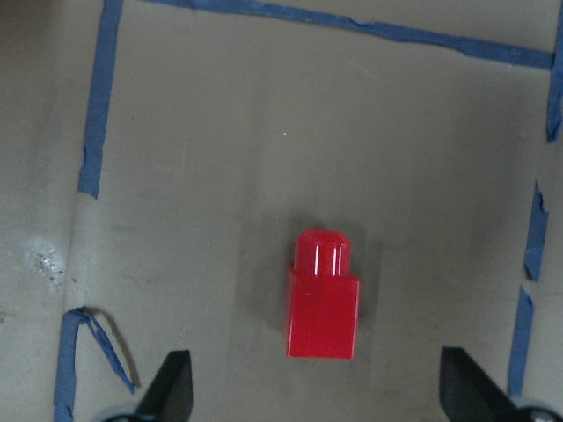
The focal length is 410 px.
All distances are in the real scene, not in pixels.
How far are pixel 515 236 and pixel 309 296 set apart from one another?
4.53 inches

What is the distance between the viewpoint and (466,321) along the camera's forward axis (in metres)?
0.209

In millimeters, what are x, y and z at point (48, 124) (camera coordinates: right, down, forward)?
(-110, -41, 192)

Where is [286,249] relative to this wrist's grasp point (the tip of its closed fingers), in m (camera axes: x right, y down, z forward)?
(-0.010, -0.039, 0.041)

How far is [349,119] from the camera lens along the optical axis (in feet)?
0.651

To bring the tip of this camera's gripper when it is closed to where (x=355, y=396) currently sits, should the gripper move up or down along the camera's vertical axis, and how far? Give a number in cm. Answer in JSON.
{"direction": "down", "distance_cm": 3.7}

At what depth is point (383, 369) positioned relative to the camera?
0.209 m

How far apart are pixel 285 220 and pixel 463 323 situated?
106 mm

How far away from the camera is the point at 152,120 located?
19.4cm

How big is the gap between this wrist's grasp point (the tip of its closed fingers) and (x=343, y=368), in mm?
56

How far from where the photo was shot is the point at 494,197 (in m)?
0.206

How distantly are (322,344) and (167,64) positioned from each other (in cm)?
14.5

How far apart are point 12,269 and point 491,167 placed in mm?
239

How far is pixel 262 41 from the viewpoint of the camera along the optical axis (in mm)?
194

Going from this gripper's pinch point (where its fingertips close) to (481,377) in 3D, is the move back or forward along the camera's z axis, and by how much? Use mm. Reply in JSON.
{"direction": "back", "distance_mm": 39}

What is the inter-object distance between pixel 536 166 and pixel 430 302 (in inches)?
3.42

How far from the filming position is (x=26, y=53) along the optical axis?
189 mm

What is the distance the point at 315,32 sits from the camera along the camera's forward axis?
19.5 centimetres

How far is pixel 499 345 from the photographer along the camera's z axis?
0.211 meters

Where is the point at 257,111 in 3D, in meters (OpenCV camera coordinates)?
(-0.012, -0.048, 0.196)

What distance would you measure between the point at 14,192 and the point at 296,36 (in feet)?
0.503

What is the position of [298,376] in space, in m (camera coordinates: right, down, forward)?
(0.008, 0.084, 0.206)
